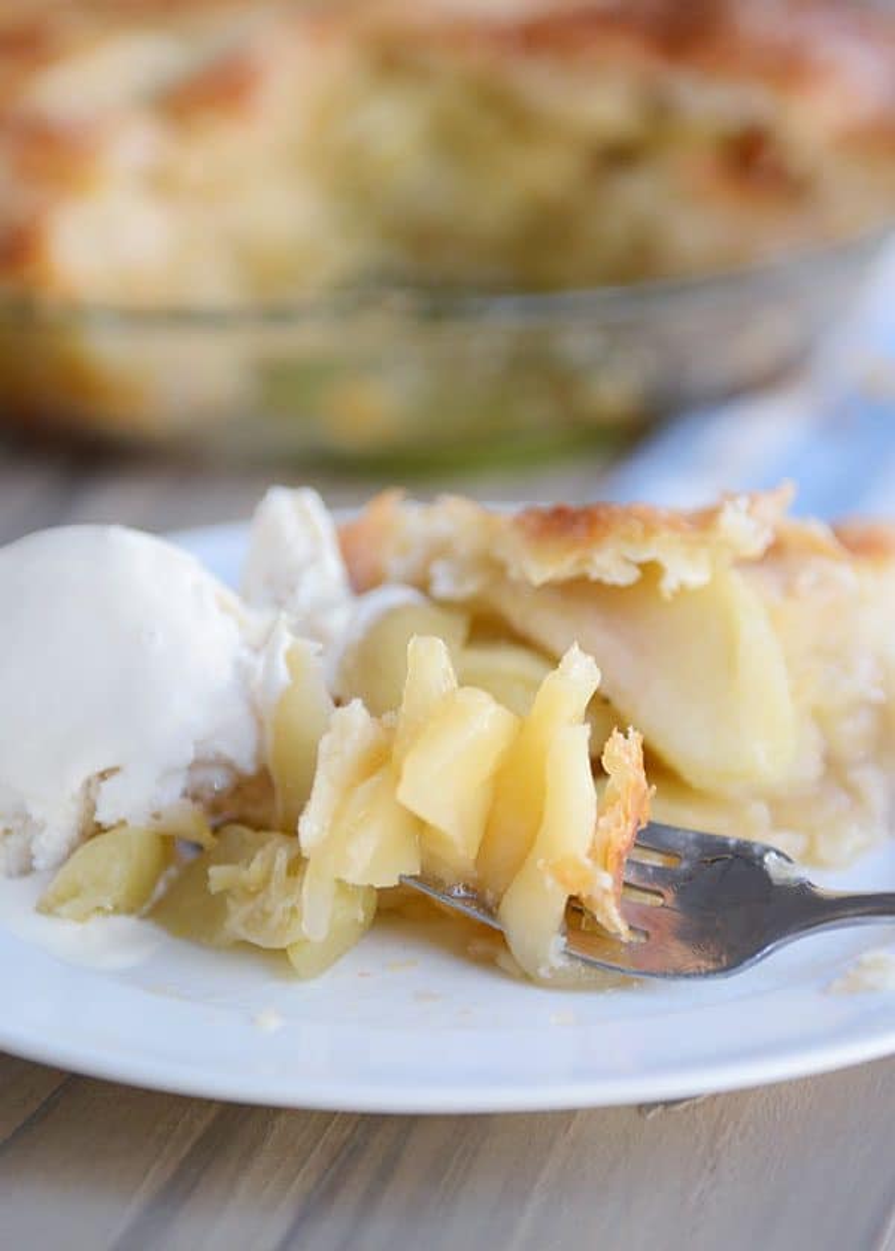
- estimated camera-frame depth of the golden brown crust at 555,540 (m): 0.520
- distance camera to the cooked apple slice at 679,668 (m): 0.512
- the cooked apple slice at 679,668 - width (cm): 3.2
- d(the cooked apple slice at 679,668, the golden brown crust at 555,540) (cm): 3.2
